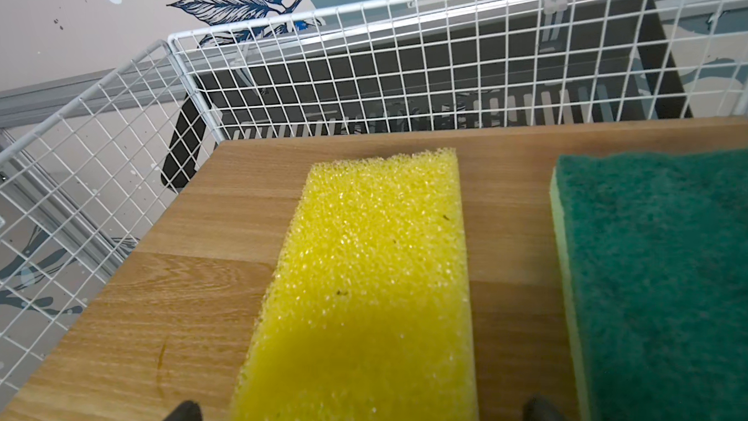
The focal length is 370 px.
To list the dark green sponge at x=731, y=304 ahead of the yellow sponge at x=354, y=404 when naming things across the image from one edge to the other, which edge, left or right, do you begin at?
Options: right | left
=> right
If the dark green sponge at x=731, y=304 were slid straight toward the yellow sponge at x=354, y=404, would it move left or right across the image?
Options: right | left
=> left
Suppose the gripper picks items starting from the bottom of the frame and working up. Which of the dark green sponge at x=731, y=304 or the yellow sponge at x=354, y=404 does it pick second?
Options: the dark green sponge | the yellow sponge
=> the dark green sponge
